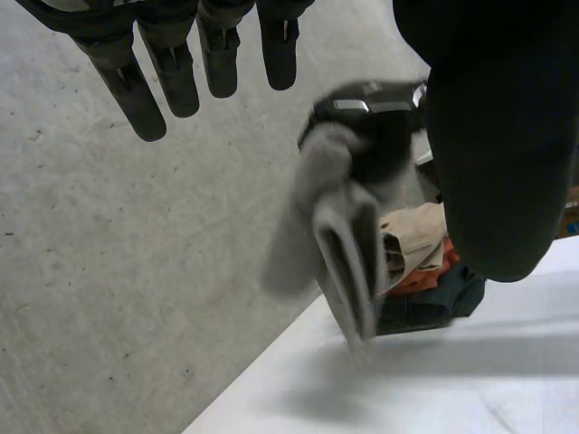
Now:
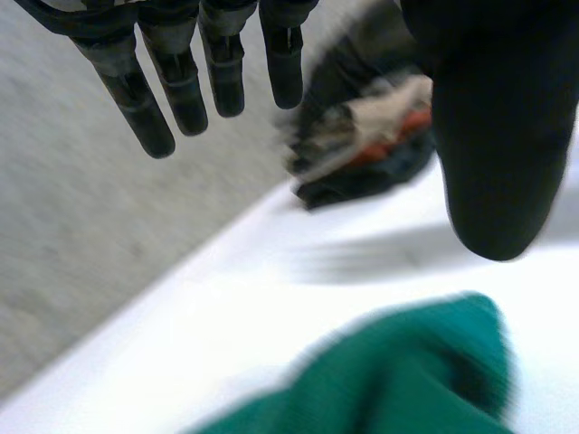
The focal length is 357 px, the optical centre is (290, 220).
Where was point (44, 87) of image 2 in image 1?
[120, 220]
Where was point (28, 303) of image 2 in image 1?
out of view
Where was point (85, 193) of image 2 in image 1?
[146, 318]
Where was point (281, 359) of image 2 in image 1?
out of view
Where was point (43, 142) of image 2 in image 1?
[115, 271]
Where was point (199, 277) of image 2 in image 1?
[256, 408]
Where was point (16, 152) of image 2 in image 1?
[91, 282]
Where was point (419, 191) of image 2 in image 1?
[480, 326]
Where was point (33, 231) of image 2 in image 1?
[98, 360]
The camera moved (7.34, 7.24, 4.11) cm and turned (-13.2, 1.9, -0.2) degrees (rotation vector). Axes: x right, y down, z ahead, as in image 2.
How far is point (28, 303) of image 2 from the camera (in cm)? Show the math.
Match in image 1: out of view, so can't triangulate
Estimated depth ≈ 53.6 cm
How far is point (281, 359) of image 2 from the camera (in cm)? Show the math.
Match in image 1: out of view, so can't triangulate
Estimated depth ≈ 29.9 cm
